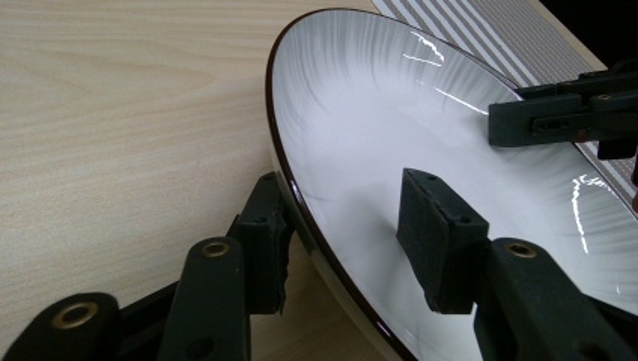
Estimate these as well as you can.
Depth-wise, the spot at pixel (259, 208) or the spot at pixel (232, 167): which comes first?
Answer: The spot at pixel (259, 208)
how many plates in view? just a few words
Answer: one plate
What's the distance to the plate at pixel (422, 151) from the camera position? Give it in cm.
Answer: ~17.7 centimeters
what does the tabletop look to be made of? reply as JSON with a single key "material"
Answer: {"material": "light wood or wood-effect laminate"}
Let me know the depth of the spot at pixel (157, 206). Give it in cm.
Answer: ~12.9 centimeters
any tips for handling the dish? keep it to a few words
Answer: grip the rim gently, don't drop it
Say whether the spot at pixel (540, 262) sits closer to the lens than the spot at pixel (47, 39) does.
Answer: Yes
